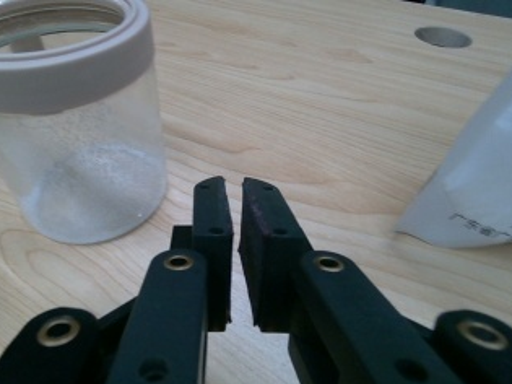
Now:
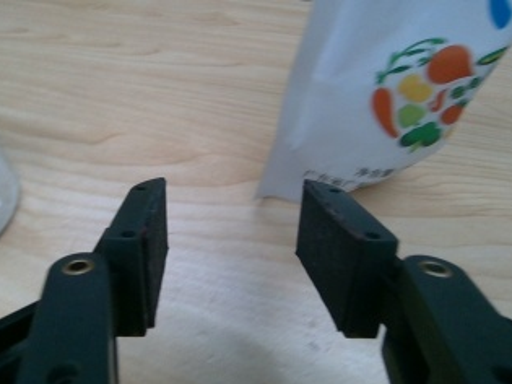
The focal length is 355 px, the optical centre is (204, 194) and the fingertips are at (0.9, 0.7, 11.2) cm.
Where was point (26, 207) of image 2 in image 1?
[171, 198]
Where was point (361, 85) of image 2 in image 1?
out of view
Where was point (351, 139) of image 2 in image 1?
out of view
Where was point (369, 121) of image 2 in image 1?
out of view
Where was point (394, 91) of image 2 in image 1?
out of view
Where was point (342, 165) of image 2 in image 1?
[499, 215]
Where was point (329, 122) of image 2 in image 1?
[498, 170]
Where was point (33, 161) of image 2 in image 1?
[177, 159]
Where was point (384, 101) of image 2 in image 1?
out of view
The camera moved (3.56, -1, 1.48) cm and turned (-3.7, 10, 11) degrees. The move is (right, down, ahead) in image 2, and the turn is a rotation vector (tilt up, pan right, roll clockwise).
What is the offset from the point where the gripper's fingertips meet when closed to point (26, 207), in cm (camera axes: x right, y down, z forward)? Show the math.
In image 1: (171, 198)
Lens distortion: small
Without the rotation = (171, 198) rotated by (3.7, -10, -11) degrees = (106, 187)
Shift in x = 106 - 26 = 80 px
Pixels from centre = 106 - 204 = -98 px
Depth = (focal length * move right - pixels from centre * move ahead) / shift = (355 * 3.56 - (-98) * 1.48) / 80 = (1263.8 - (-145.04)) / 80 = 1408.84 / 80 = 17.6 cm
Right of the camera = (x - centre x) * depth / focal length = (26 - 204) * 17.6 / 355 = -8.8 cm
Down from the camera = (y - centre y) * depth / focal length = (207 - 194) * 17.6 / 355 = 0.6 cm
From the fingertips = (right, down, depth) - fingertips = (-8.8, 0.6, 17.6) - (0.9, 0.7, 11.2) = (-9.7, -0.1, 6.4) cm
Is that point where the fingertips would close? no
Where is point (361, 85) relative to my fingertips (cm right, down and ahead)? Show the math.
In image 1: out of view, so can't triangulate
Depth by eye ~ 12.2 cm
Right of the camera = (x - centre x) * depth / focal length = (361 - 204) * 12.2 / 355 = 5.4 cm
Down from the camera = (y - centre y) * depth / focal length = (85 - 194) * 12.2 / 355 = -3.7 cm
From the fingertips = (right, down, depth) - fingertips = (5.4, -3.7, 12.2) - (0.9, 0.7, 11.2) = (4.5, -4.4, 1.0) cm
Is that point where the fingertips would close? no
